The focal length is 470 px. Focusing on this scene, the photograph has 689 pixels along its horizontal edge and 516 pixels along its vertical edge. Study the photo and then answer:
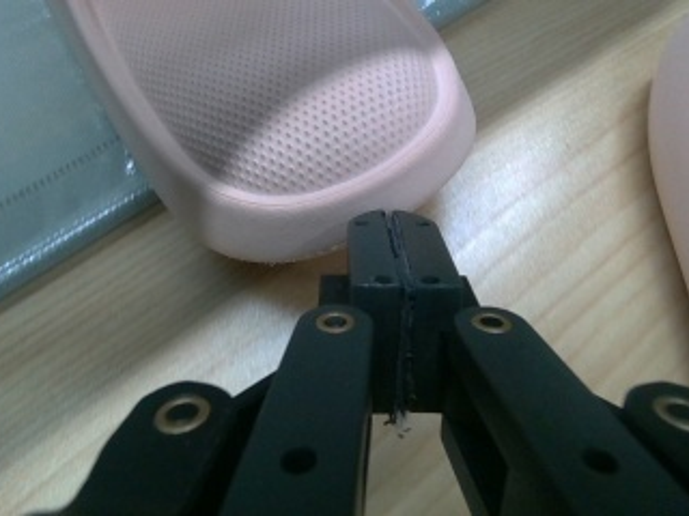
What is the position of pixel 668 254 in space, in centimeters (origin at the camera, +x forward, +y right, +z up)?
(13.6, 9.7, 0.1)

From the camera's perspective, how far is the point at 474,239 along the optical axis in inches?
5.53

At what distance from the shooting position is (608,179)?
0.146 metres

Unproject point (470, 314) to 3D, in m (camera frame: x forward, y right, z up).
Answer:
(0.076, 0.021, -0.009)

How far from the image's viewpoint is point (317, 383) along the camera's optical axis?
2.41 inches

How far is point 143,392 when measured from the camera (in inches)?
5.05

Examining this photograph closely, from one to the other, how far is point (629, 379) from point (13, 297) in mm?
177

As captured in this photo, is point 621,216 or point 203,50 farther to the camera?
point 621,216

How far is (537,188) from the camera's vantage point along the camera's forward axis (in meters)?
0.146

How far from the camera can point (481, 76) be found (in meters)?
0.164

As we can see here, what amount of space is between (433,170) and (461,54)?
0.086 m

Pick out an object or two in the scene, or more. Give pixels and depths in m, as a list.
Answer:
- pale pink rubber slide sandal (321,119): 0.107 m

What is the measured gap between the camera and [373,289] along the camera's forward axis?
0.078 m

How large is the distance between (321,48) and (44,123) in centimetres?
10.9

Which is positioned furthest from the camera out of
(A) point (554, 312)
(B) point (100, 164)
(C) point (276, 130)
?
(B) point (100, 164)

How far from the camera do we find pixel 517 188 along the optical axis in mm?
147

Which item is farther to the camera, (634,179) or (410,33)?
(634,179)

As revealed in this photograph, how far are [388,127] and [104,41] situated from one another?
8.0cm
